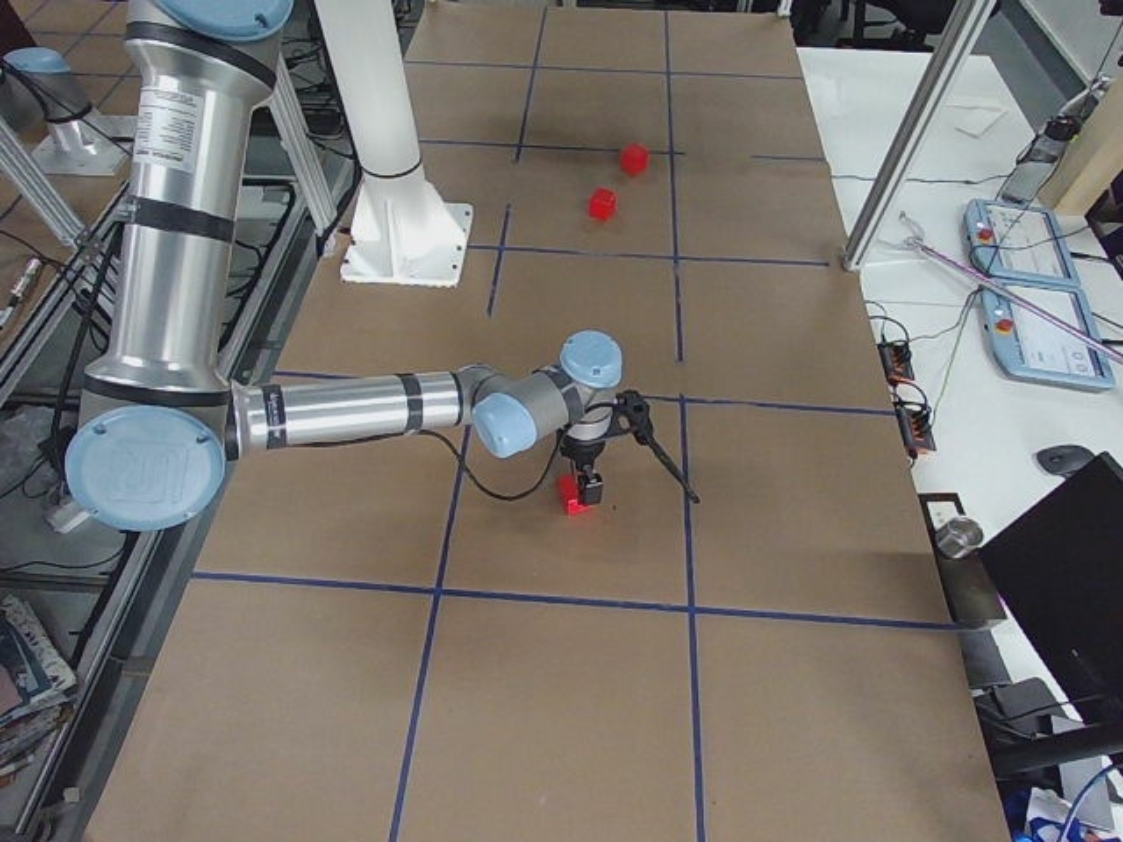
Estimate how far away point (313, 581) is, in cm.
103.2
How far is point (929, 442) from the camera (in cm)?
128.1
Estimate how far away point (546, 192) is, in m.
1.599
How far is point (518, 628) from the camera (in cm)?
99.0
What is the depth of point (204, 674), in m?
0.952
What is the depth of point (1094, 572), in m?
0.804
